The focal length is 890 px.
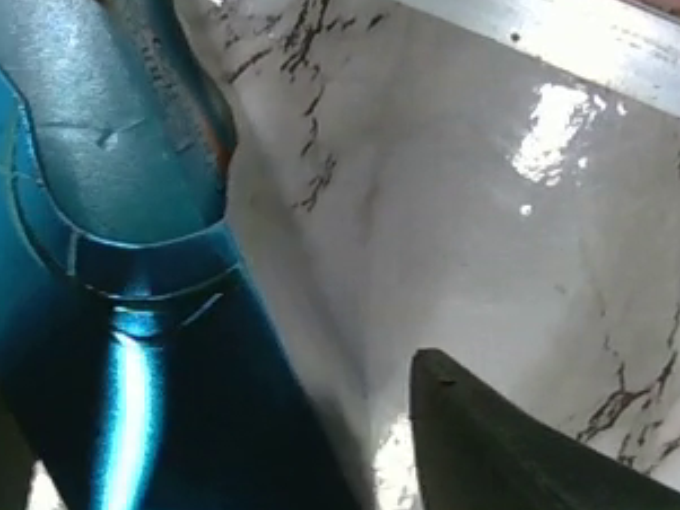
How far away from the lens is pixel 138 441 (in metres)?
0.109

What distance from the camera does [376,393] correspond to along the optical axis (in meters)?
0.175

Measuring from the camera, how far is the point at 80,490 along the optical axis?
111 mm

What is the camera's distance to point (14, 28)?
0.096m

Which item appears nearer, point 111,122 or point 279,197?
point 111,122

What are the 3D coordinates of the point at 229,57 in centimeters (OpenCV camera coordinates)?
(-2.0, -3.5, 15.7)

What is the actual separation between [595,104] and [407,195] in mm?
36

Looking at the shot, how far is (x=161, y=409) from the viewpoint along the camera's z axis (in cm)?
10.8

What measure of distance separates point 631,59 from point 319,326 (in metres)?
0.080

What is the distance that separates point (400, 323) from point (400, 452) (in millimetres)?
27

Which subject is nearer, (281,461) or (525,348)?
(281,461)

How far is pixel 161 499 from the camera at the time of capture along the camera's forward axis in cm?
11.1

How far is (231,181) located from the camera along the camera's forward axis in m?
0.113

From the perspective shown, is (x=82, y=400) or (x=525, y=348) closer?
(x=82, y=400)

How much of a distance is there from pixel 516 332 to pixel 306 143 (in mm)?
54

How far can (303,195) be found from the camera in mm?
164

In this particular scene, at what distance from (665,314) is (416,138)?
5.8 cm

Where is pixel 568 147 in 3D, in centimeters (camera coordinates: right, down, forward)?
(4.0, -1.9, 16.3)

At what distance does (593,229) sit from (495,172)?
2.1 centimetres

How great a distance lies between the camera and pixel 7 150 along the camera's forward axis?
3.87 inches

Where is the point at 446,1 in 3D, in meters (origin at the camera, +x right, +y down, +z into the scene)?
(0.019, -0.047, 0.165)
